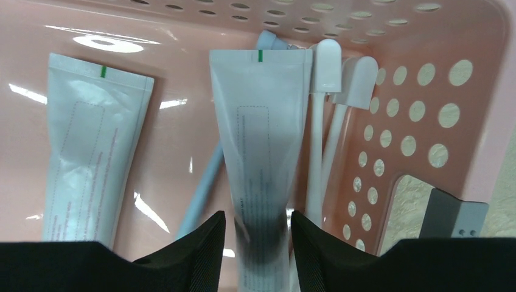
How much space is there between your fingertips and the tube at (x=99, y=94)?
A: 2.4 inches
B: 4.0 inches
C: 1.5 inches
B: 4.0 inches
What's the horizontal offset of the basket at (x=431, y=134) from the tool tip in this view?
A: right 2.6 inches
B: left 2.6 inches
A: right 2.6 inches
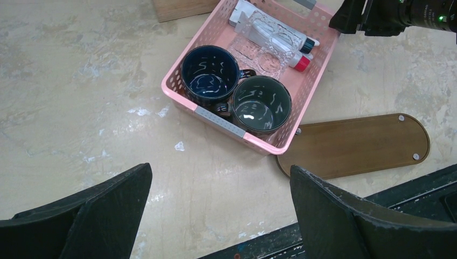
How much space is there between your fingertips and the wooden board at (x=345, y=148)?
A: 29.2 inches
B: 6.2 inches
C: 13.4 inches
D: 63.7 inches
C: 13.4 inches
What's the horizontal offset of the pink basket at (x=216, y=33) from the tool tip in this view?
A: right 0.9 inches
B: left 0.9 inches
B: left 0.9 inches
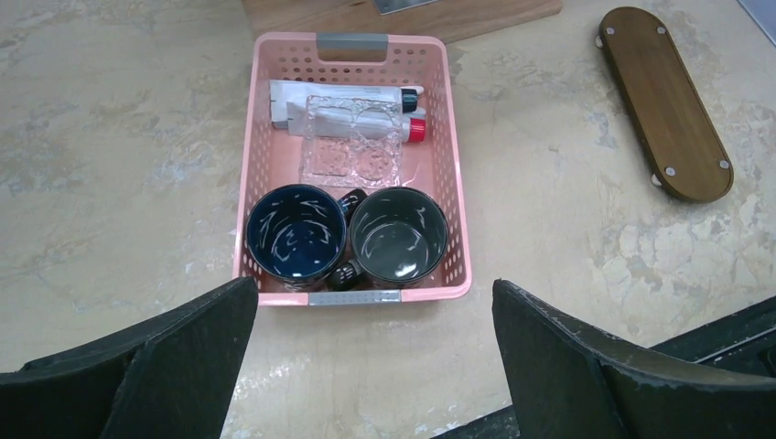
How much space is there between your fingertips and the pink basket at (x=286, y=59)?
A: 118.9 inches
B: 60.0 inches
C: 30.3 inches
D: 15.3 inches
D: 15.3 inches
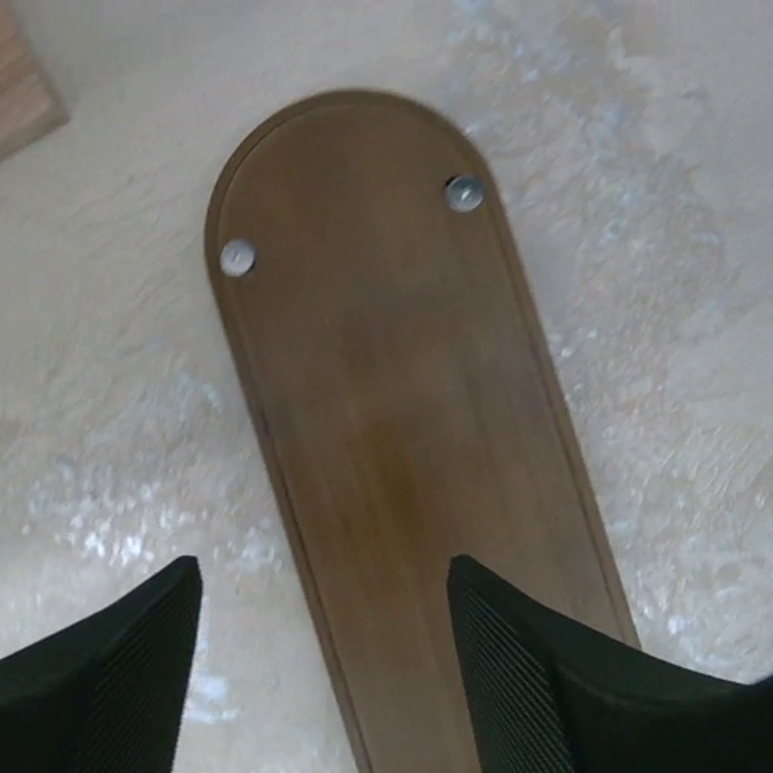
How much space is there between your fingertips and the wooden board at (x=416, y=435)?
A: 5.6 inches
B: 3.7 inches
B: 3.7 inches
